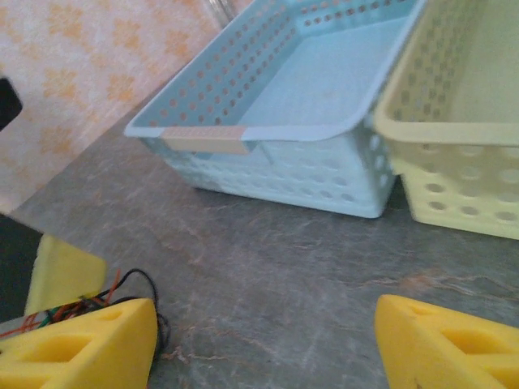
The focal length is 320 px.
Query: Is the fingertip distance to the blue basket at column 263, row 119 shorter than 11 cm?
Result: no
